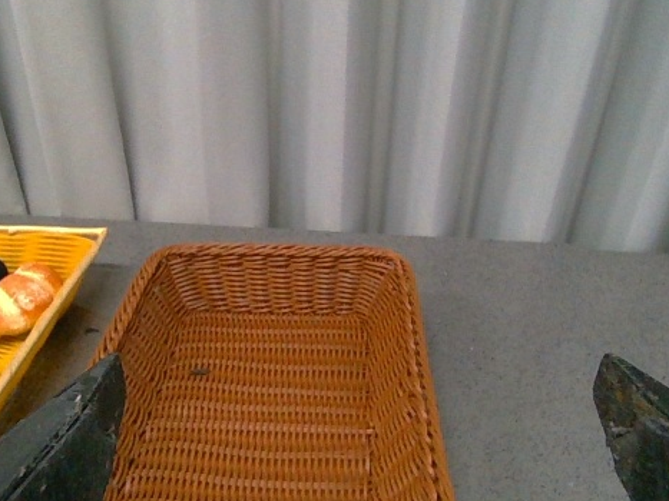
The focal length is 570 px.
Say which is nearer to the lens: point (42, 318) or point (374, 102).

Point (42, 318).

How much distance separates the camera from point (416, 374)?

40.2 centimeters.

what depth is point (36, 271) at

50.9 centimeters.

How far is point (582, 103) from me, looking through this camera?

61.7 centimeters.

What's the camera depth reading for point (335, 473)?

39.0 centimeters.

